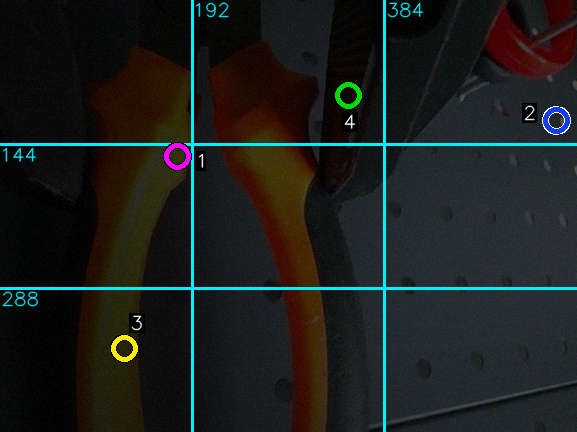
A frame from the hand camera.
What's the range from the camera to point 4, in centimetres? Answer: Approx. 7.3 centimetres
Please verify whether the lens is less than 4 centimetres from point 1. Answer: No
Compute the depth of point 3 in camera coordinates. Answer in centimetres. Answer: Approx. 8.2 centimetres
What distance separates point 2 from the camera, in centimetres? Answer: Approx. 24.0 centimetres
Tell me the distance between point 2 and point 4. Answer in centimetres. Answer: Approx. 20.3 centimetres
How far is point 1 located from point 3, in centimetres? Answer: Approx. 3.3 centimetres
